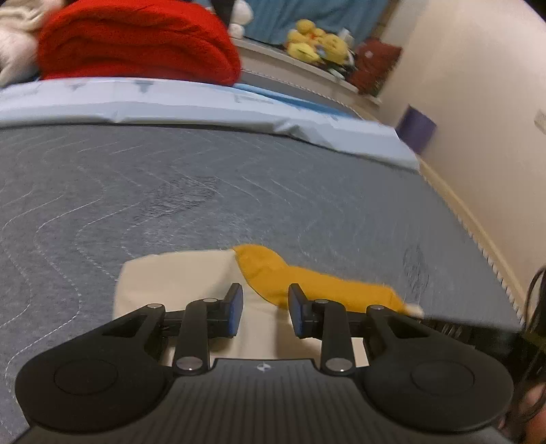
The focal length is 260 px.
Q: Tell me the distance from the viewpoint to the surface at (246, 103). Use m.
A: 0.596 m from the camera.
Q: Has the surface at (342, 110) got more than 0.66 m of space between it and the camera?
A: Yes.
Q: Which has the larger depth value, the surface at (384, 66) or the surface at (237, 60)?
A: The surface at (384, 66) sits farther back.
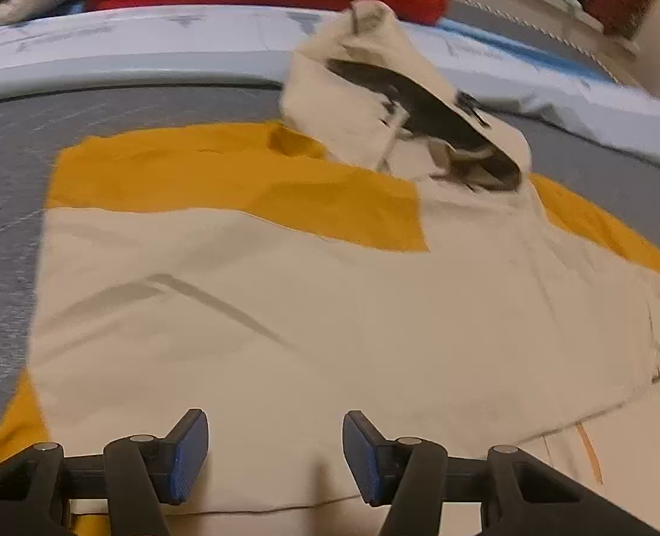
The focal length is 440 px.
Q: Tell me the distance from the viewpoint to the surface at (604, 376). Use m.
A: 0.300 m from the camera.
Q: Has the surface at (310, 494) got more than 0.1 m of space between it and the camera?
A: Yes.
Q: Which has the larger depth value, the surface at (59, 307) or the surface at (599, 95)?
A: The surface at (599, 95) sits farther back.
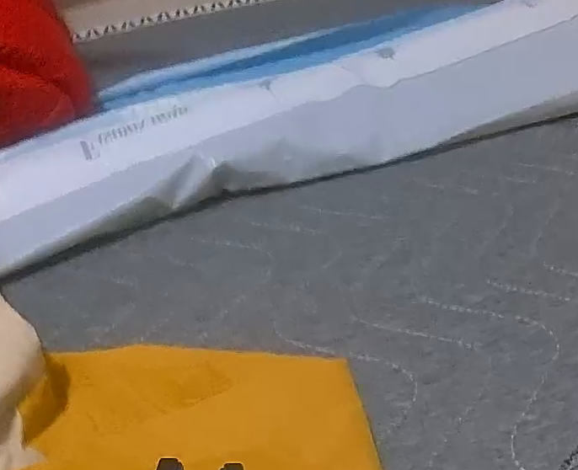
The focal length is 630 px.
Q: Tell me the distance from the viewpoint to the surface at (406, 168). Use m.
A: 0.580 m from the camera.
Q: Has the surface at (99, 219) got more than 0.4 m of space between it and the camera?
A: Yes.
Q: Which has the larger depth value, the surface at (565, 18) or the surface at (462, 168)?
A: The surface at (565, 18) sits farther back.
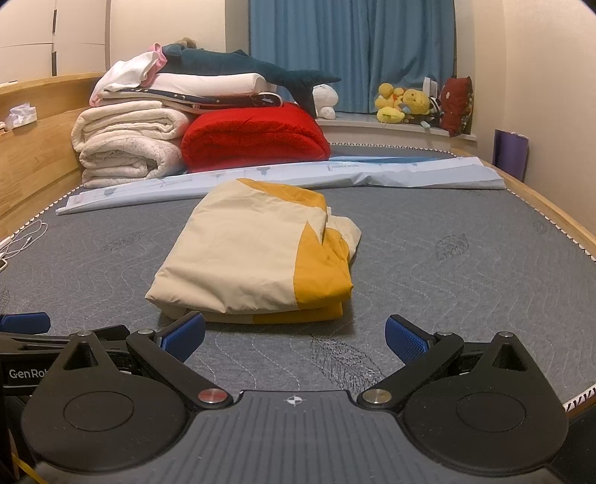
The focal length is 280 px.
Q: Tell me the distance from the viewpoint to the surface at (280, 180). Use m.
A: 0.933 m from the camera.
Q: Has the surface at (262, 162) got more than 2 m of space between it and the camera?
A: No.
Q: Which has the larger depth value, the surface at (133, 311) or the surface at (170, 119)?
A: The surface at (170, 119) sits farther back.
